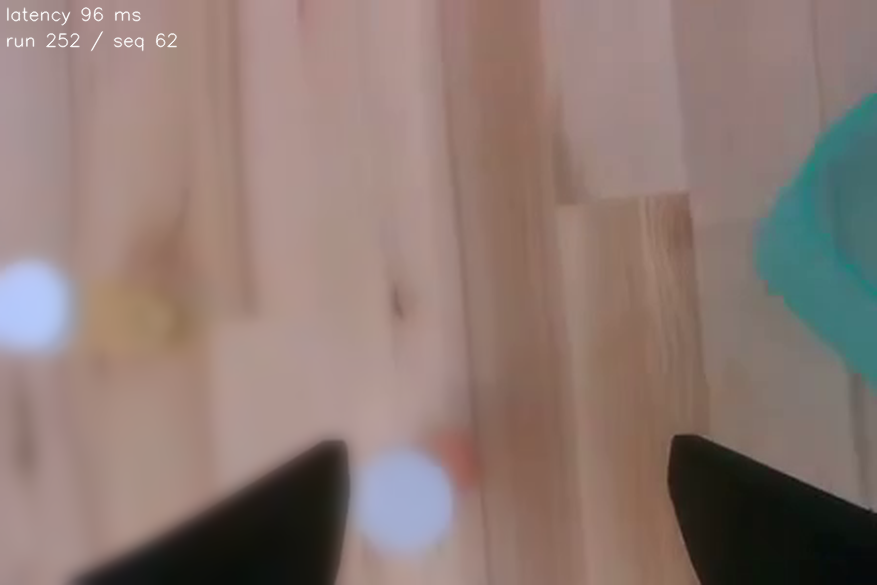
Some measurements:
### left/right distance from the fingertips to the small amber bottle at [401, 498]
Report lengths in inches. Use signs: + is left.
0.9

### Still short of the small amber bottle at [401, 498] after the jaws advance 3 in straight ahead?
no

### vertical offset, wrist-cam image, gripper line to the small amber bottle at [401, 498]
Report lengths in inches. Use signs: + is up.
-1.3

